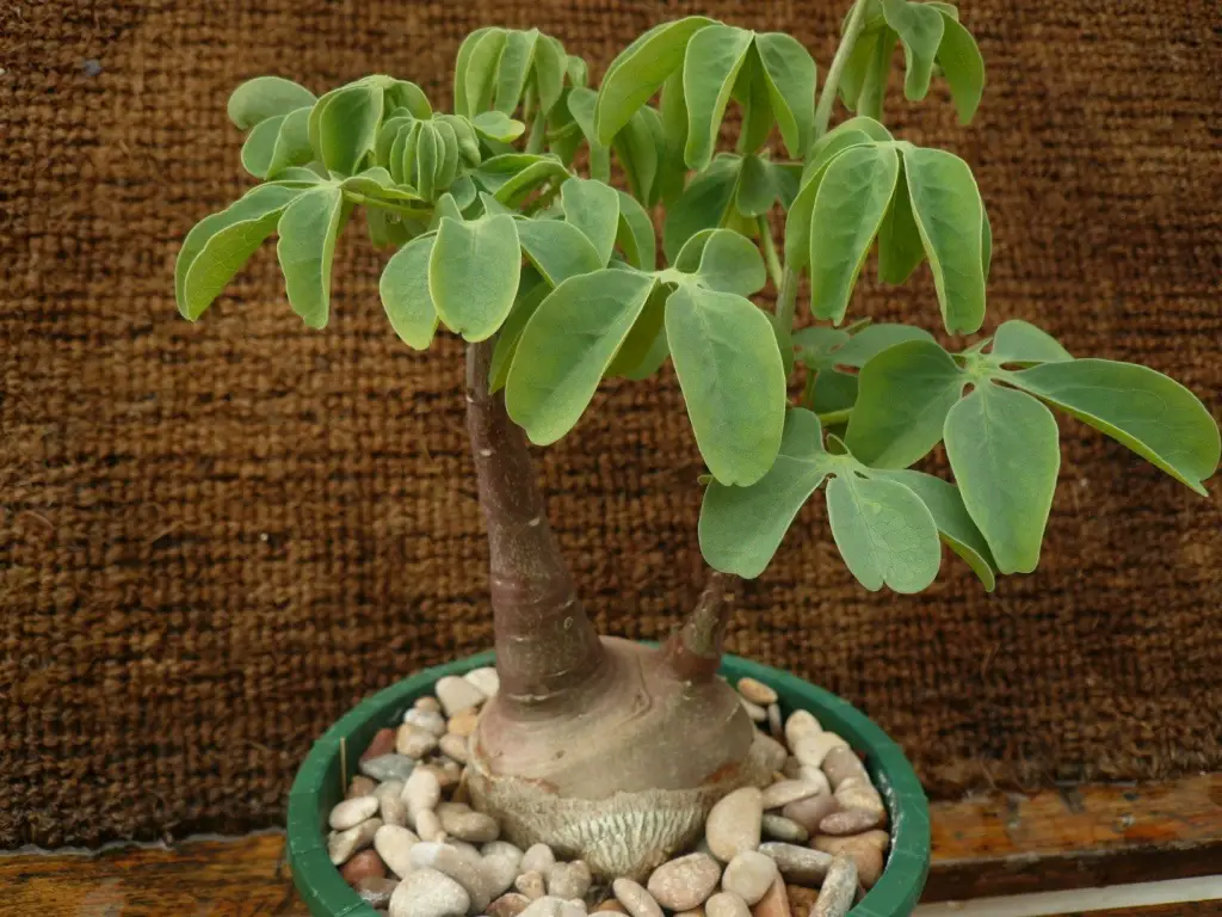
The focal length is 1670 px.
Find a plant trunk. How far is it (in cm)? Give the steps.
Position in the image: (592, 695)
Edges: (470, 346), (665, 856)
Size in pixels = √((665 − 470)² + (856 − 346)²) = 546 px
Real size ≈ 13.3 cm
Depth = focal length × real size / size in pixels = 1670 × 13.3 / 546 = 40.7 cm
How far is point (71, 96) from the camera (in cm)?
49.9
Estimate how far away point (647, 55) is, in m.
0.352
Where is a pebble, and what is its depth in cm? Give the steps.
Position in the image: (798, 862)
Edges: (760, 848), (826, 873)
Size in pixels = √((826 − 760)² + (873 − 848)²) = 71 px
Real size ≈ 1.7 cm
Depth = focal length × real size / size in pixels = 1670 × 1.7 / 71 = 40.0 cm
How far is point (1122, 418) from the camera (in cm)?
34.1
